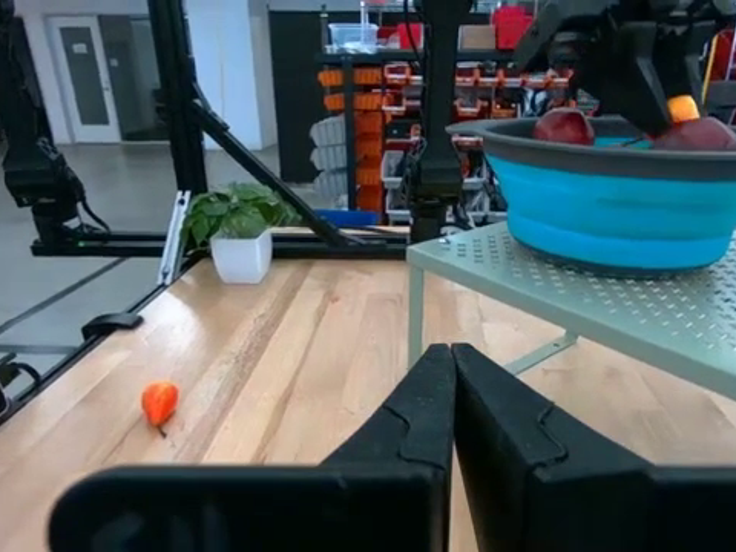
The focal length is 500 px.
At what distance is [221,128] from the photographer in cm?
73.8

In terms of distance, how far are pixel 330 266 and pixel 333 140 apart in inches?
88.80

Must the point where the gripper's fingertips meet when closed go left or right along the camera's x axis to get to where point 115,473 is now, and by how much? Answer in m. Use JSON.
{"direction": "left", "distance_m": 0.035}

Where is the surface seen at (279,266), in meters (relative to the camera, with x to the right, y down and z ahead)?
(-0.134, -0.015, 0.772)

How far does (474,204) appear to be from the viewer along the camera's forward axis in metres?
2.43

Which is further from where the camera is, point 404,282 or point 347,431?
point 404,282

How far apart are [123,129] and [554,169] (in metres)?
6.09

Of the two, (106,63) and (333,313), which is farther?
(106,63)

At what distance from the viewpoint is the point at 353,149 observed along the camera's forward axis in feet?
9.24

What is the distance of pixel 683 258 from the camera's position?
0.27 meters

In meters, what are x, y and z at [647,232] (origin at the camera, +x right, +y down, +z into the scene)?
(0.154, -0.024, 0.263)

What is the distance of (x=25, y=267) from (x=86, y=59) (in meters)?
3.07

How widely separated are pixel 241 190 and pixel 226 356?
0.25 metres

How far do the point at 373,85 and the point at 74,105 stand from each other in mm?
4298

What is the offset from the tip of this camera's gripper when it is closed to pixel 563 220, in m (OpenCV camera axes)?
(0.097, -0.052, 0.175)

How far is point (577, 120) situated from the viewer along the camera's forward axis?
1.197 ft

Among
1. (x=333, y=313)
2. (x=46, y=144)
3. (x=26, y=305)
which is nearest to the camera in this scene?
(x=333, y=313)

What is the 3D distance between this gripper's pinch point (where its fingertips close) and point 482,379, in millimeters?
25

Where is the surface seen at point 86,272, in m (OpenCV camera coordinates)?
(-1.744, -0.023, 3.184)

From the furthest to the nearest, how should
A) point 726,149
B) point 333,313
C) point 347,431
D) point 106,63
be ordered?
point 106,63 → point 333,313 → point 347,431 → point 726,149

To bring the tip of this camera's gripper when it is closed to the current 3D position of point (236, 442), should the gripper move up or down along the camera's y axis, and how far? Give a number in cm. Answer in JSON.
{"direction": "down", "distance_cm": 11.3}

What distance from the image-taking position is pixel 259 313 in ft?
2.02

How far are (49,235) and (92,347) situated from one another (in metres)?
0.37

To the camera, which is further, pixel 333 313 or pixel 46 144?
pixel 46 144

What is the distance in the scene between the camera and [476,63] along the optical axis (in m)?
2.25

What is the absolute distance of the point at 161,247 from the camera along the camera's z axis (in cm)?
81.7

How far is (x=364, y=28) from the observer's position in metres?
2.71
